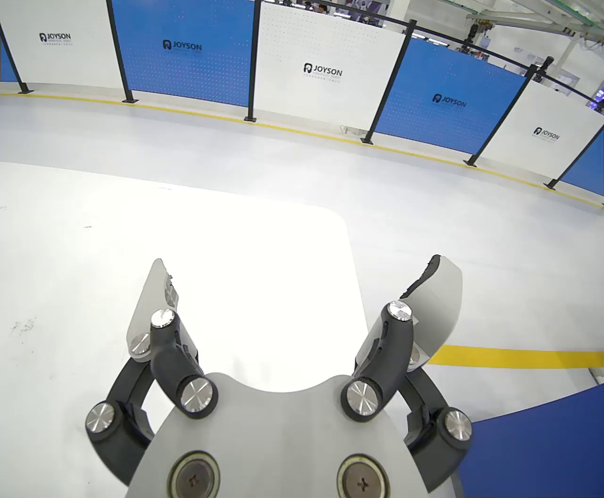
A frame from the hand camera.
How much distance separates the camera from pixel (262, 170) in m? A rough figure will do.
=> 1.9 m.
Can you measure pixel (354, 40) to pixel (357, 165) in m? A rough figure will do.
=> 1.2 m.
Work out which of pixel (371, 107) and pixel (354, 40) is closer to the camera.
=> Pixel (354, 40).
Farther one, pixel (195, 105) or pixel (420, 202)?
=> Pixel (195, 105).
